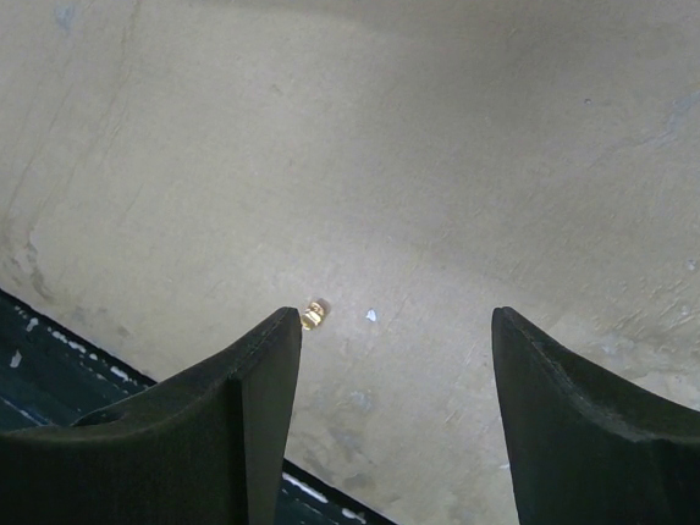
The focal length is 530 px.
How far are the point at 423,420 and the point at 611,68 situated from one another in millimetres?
181

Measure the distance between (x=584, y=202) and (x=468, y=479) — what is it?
142 mm

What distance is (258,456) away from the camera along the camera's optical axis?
105 mm

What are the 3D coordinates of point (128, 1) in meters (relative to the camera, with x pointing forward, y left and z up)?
(0.306, 0.122, 0.145)

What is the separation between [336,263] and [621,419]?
0.677 feet

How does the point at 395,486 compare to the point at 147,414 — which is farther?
the point at 395,486

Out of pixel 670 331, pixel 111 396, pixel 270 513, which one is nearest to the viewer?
pixel 270 513

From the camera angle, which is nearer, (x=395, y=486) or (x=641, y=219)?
(x=641, y=219)

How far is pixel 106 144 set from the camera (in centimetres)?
32.3

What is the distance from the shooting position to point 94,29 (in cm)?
31.8

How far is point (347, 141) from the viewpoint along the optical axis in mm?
261

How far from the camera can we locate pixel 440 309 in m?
0.250

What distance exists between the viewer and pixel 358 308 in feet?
0.878

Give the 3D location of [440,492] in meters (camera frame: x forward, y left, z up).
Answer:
(0.259, -0.045, -0.114)

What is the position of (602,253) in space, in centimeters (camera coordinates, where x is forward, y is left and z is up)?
(21.8, -10.8, 0.4)

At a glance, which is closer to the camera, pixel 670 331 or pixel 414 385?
pixel 670 331

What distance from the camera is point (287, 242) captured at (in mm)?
280

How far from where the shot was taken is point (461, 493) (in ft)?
0.837

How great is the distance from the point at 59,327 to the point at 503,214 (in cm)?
28.9

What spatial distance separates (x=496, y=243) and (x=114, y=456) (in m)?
0.204

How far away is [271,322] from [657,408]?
8.7 cm

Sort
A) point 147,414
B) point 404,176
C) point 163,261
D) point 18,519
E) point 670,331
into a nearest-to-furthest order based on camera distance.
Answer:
point 18,519 → point 147,414 → point 670,331 → point 404,176 → point 163,261

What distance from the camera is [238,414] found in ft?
0.307
